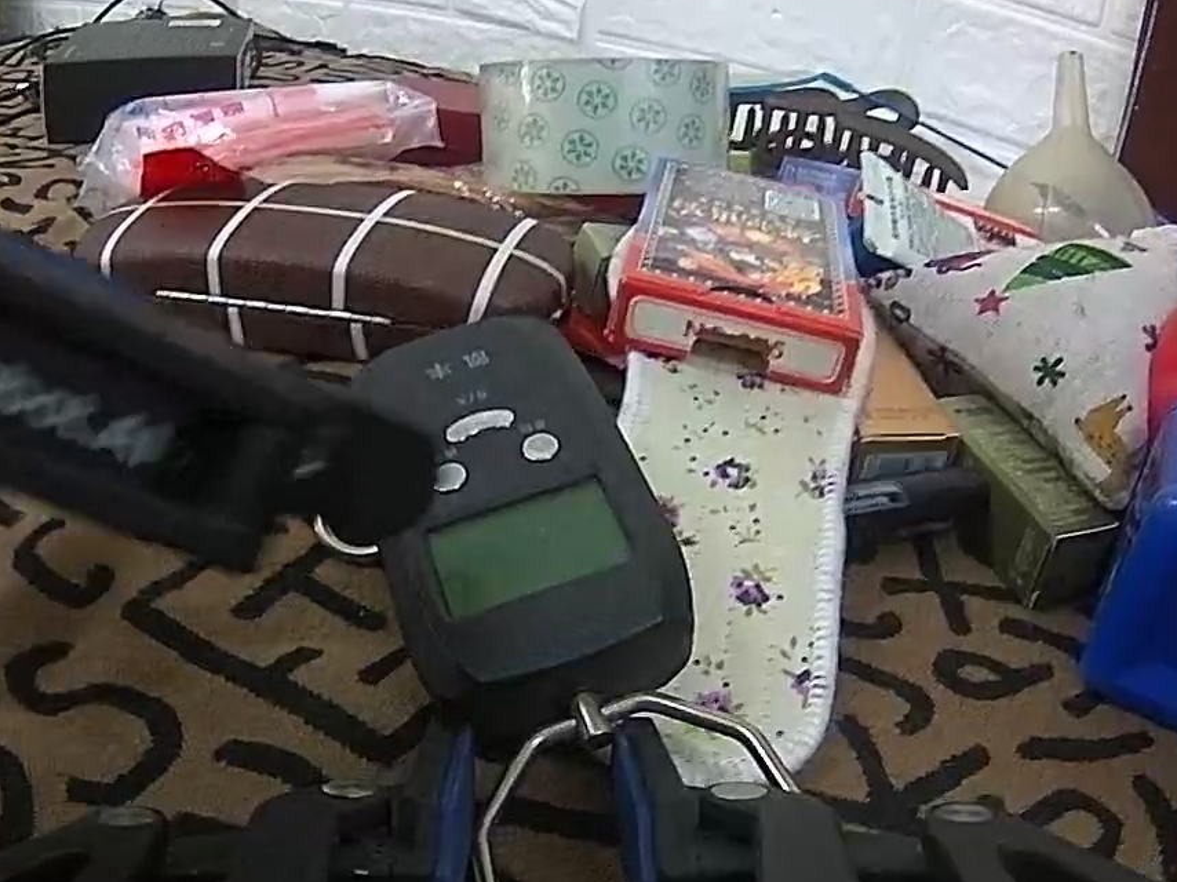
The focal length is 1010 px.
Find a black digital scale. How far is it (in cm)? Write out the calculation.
Position in the image: (539, 583)
Edge pixels: (385, 568), (643, 475)
Apparent span = √((643 − 385)² + (568 − 475)²) = 274 px
Actual span ≈ 3.5 cm
Distance from the camera = focal length × actual span ÷ apparent span = 1010 × 3.5 ÷ 274 = 12.9 cm
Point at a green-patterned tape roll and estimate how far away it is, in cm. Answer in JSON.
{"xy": [563, 121], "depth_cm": 28.5}
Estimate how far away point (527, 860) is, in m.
0.13
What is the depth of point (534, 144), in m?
0.29
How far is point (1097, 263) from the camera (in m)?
0.22
